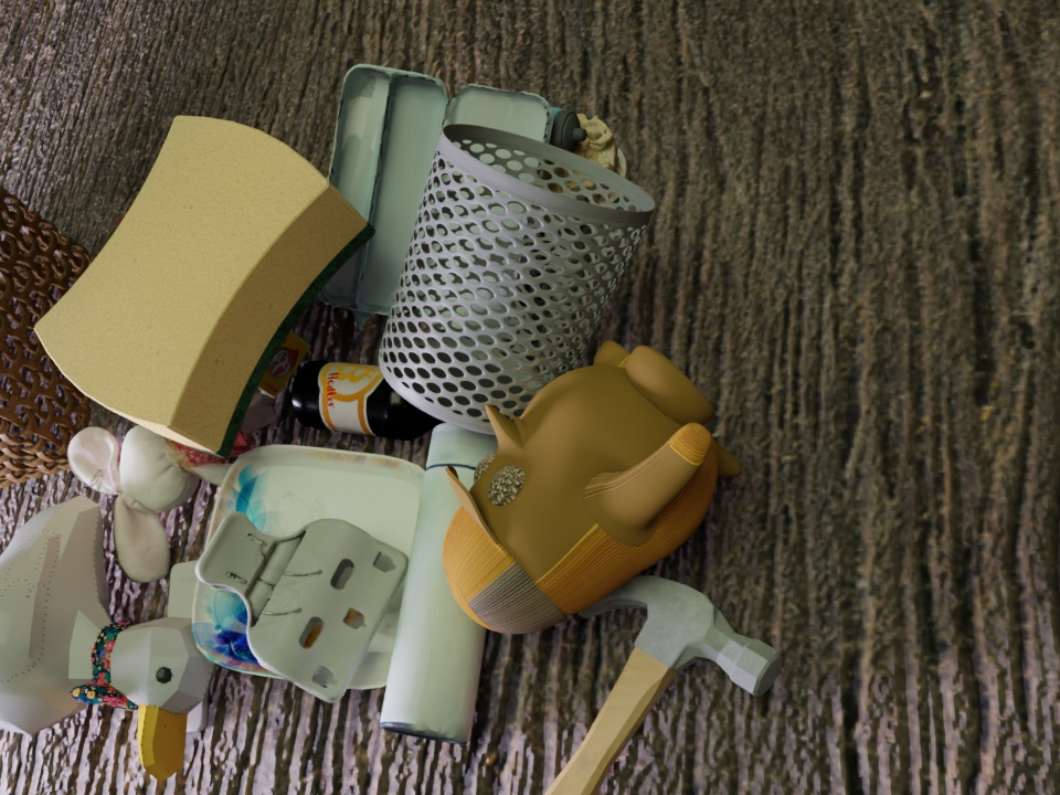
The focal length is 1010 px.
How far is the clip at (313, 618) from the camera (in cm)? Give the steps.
Edge pixels: (207, 543), (377, 631)
True size parallel to the image plane ≈ 14.5 cm
Size in the image = sqrt((377 - 207)^2 + (631 - 543)^2) = 191 px
Depth = focal length * true size / size in the image = 1010 * 14.5 / 191 = 76.7 cm
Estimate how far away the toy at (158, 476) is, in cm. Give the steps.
Edge pixels: (67, 455), (274, 414)
True size parallel to the image plane ≈ 19.0 cm
Size in the image = sqrt((274 - 67)^2 + (455 - 414)^2) = 211 px
Depth = focal length * true size / size in the image = 1010 * 19.0 / 211 = 90.9 cm
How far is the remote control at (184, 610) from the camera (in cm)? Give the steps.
Edge pixels: (178, 562), (192, 735)
True size parallel to the image plane ≈ 14.8 cm
Size in the image = sqrt((192 - 178)^2 + (735 - 562)^2) = 174 px
Depth = focal length * true size / size in the image = 1010 * 14.8 / 174 = 85.9 cm
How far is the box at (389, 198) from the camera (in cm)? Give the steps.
Edge pixels: (357, 64), (357, 321)
True size parallel to the image plane ≈ 21.5 cm
Size in the image = 321 - 64 = 257 px
Depth = focal length * true size / size in the image = 1010 * 21.5 / 257 = 84.5 cm
